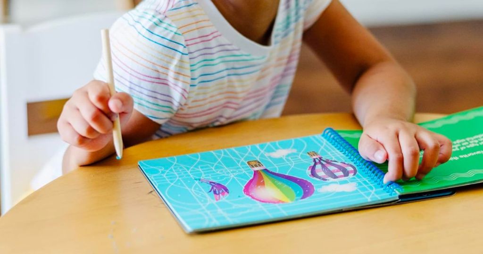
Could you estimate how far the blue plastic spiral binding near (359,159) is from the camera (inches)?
Approximately 30.6in
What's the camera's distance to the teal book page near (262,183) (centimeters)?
Approximately 73.6cm
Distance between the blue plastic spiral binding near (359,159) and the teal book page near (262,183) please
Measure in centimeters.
Approximately 9.5cm
